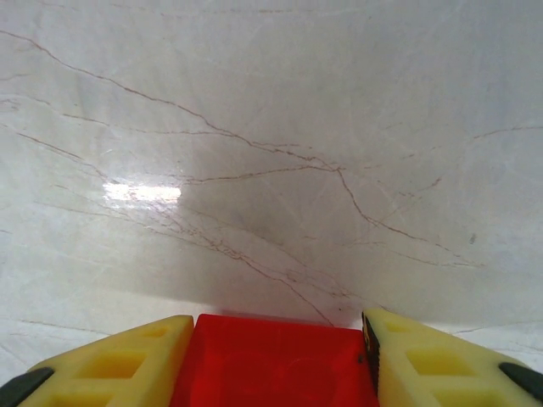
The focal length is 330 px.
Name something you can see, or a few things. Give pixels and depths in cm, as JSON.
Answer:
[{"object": "red brick", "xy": [280, 365], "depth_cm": 8.4}]

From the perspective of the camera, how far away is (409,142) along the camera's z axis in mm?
77

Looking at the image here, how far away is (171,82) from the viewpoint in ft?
0.254

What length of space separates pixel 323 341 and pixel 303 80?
0.218 feet

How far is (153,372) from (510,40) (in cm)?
9.6

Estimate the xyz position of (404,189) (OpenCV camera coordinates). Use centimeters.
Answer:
(3.4, -0.4, 8.2)

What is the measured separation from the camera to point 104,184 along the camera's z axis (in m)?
0.091

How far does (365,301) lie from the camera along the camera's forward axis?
98 millimetres

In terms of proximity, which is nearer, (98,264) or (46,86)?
(46,86)

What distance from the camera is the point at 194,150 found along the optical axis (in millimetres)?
84

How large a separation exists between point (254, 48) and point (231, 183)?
1.28 inches

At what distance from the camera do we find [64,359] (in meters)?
0.066

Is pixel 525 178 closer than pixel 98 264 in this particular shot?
Yes

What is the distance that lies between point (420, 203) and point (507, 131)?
24 millimetres

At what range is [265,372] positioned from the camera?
8.2 centimetres

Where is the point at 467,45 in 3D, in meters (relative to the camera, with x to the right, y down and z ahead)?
(0.041, -0.033, 0.068)

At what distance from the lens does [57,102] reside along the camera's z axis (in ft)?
0.270
